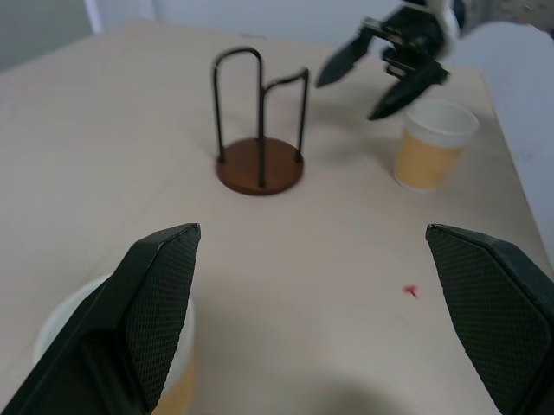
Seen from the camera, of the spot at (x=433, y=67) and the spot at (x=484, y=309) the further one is the spot at (x=433, y=67).
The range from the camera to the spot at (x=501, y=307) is seven centimetres.
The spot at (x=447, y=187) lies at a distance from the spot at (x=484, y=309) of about thirty-four centimetres.
